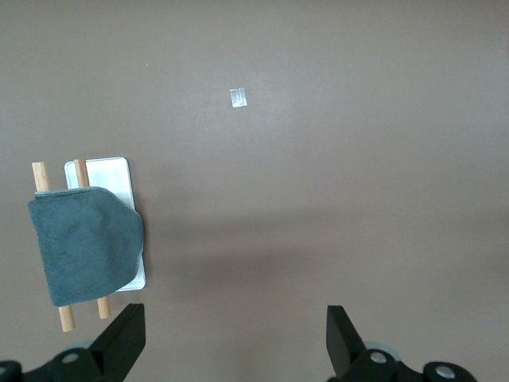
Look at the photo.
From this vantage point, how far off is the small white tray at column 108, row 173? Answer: 0.536m
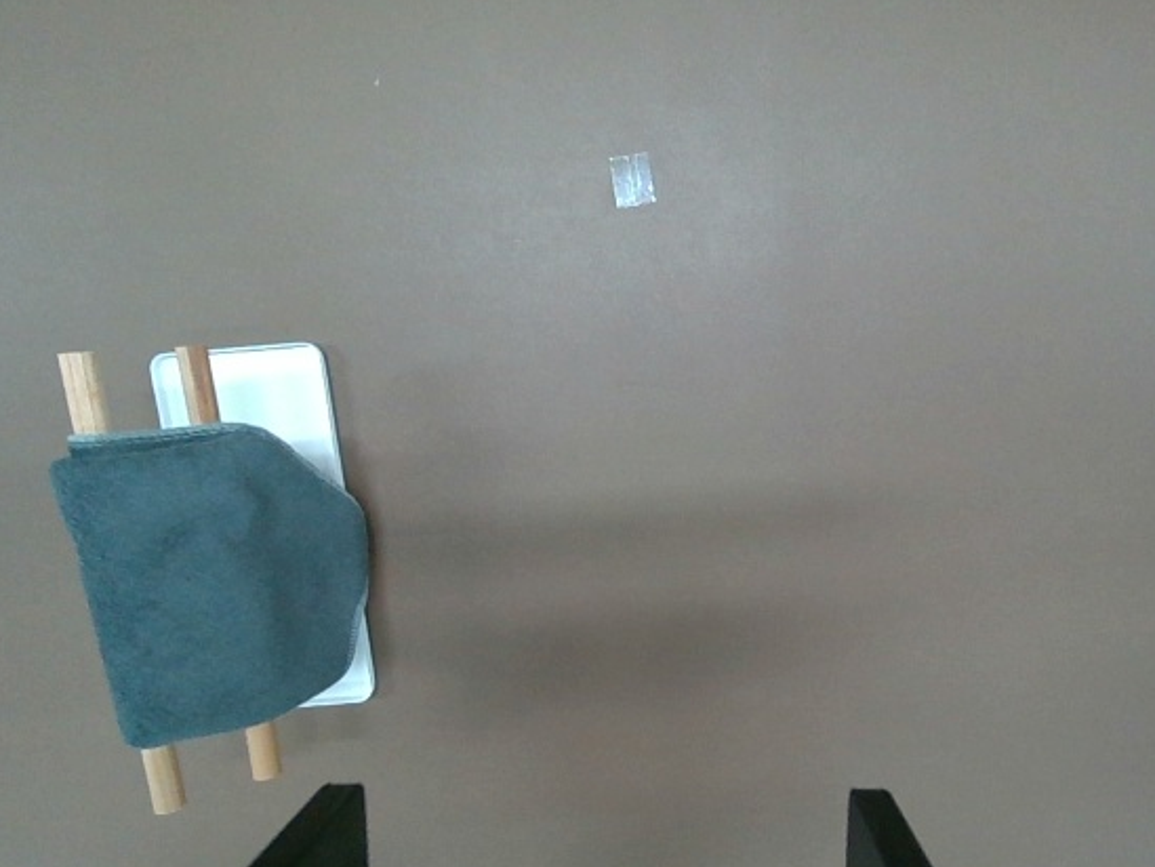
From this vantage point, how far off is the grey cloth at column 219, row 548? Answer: 0.419m
